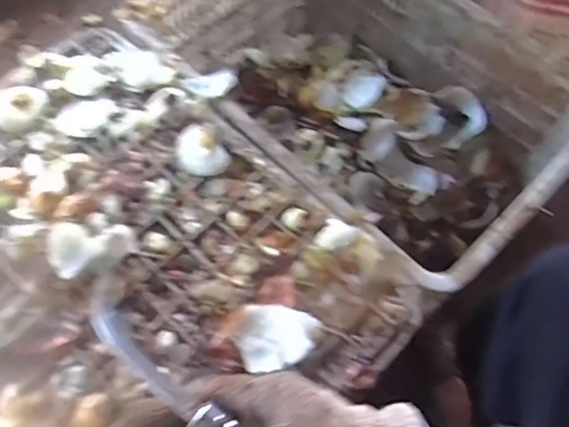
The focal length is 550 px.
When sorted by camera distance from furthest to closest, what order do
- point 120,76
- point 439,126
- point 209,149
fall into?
point 439,126 → point 120,76 → point 209,149

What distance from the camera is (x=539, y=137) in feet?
2.514

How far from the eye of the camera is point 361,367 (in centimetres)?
48.4

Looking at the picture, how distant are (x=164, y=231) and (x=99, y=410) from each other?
0.172 meters

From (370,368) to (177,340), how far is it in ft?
0.566

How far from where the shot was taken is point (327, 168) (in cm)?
79.2

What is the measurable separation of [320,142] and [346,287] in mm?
349

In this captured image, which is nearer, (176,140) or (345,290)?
(345,290)

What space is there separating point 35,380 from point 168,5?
20.11 inches

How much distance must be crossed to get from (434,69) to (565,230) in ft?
1.100

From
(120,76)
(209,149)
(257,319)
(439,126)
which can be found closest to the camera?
(257,319)

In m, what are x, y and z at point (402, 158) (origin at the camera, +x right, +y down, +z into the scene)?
(0.170, -0.079, 0.798)

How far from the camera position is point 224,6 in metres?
0.838

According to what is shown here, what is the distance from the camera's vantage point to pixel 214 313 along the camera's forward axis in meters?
0.495

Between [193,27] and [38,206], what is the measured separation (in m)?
0.398

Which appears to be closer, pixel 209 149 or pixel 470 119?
pixel 209 149

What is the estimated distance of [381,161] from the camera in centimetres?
79.8

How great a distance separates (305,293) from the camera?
1.694 ft

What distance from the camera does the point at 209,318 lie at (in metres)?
0.495

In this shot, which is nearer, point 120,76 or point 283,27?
point 120,76

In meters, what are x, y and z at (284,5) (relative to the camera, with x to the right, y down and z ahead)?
(0.000, -0.379, 0.999)

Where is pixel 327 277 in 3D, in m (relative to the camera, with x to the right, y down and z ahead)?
(0.040, 0.060, 0.522)

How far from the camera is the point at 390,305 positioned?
19.79 inches
